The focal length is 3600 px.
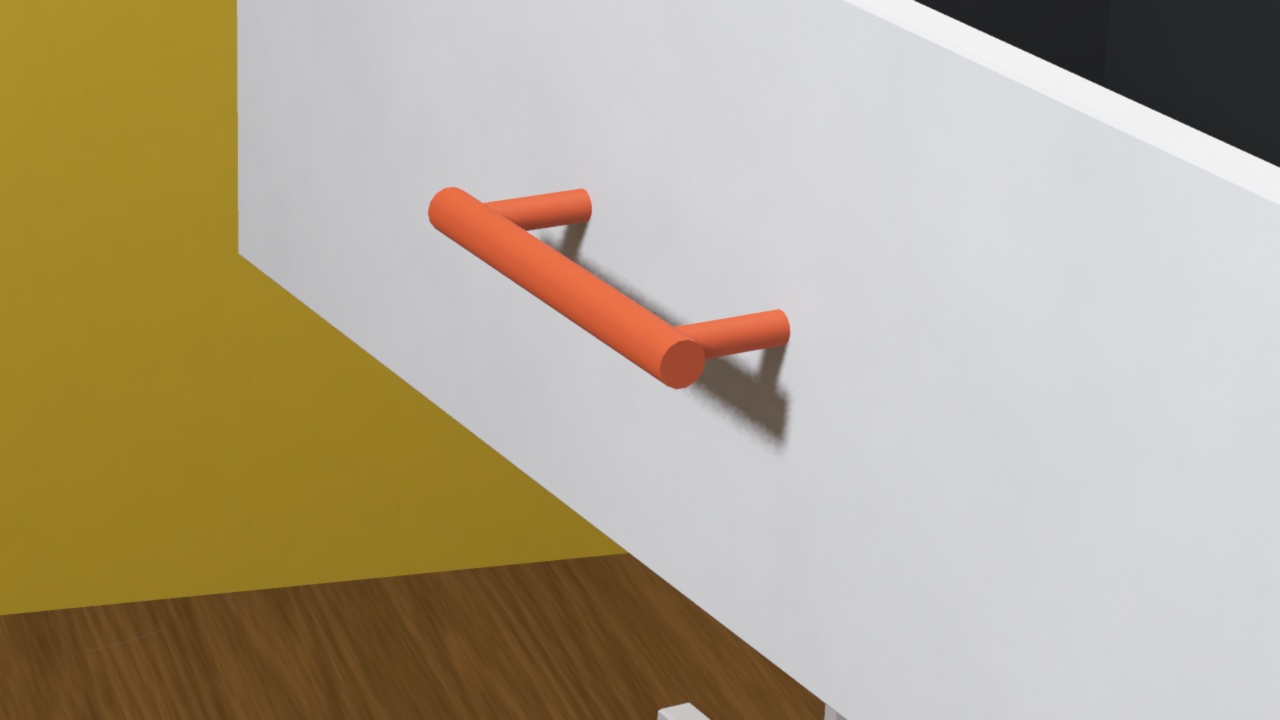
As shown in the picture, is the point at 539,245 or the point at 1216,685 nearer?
the point at 1216,685

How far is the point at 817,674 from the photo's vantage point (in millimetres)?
774

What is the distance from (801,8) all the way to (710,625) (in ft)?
2.87

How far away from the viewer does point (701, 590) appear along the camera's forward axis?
2.670ft

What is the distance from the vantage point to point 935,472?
28.38 inches

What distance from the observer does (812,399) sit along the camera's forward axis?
0.76 meters

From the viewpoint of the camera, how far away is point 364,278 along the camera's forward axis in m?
0.95

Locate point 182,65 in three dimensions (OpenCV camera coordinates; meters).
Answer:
(-0.192, -0.124, 1.512)

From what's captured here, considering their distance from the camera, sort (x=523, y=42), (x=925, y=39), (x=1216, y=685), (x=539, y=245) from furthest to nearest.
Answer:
(x=523, y=42)
(x=539, y=245)
(x=925, y=39)
(x=1216, y=685)

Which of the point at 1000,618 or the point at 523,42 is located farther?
the point at 523,42

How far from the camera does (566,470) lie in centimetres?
86.4

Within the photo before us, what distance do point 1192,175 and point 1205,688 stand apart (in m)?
0.09

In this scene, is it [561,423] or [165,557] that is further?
[165,557]

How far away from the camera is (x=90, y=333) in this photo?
5.063 feet

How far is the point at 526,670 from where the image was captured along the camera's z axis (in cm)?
154.6

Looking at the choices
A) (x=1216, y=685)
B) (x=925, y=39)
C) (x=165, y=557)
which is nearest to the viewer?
(x=1216, y=685)

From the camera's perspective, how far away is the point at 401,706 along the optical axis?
1510mm

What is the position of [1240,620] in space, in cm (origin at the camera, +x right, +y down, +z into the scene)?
(10.7, 4.6, 64.1)

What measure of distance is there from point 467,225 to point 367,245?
13.8cm

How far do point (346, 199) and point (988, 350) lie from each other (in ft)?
0.97

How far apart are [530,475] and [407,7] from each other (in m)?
0.12

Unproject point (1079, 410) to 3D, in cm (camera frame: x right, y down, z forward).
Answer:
(8.2, 0.9, 67.4)

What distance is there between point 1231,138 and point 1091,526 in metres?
0.44
